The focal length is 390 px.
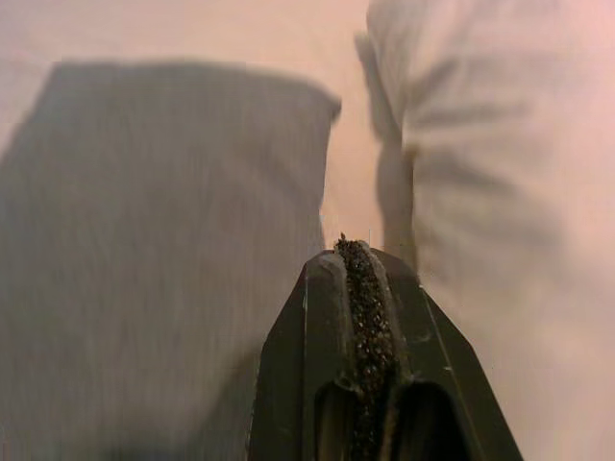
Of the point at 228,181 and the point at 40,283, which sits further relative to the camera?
the point at 228,181

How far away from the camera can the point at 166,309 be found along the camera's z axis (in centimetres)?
18.1

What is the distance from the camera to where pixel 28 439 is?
156 millimetres

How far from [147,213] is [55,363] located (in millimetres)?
82

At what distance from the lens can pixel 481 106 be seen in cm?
29.7

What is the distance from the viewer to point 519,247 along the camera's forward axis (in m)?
0.23

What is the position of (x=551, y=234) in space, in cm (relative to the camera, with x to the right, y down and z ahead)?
(13.4, 0.6, 21.9)

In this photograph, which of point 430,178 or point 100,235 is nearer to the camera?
point 100,235

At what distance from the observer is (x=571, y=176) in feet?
0.76

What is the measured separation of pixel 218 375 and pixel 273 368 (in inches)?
4.66

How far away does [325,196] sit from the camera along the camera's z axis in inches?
15.49

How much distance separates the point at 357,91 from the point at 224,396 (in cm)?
43.2

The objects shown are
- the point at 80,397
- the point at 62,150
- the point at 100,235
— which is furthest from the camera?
the point at 62,150

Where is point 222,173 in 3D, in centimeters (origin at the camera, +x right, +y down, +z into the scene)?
(-5.4, -3.0, 23.4)

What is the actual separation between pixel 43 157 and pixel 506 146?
0.30 metres

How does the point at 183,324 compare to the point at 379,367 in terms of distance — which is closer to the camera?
the point at 379,367

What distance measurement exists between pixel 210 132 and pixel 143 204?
0.228 ft

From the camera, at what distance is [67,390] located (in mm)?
163

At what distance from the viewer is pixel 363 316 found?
7.1cm

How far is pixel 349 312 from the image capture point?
7.2 centimetres

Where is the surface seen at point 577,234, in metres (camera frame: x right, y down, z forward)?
(0.145, 0.006, 0.213)

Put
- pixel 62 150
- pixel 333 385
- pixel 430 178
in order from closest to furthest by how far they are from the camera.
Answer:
pixel 333 385 → pixel 62 150 → pixel 430 178

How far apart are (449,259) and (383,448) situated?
0.21 m
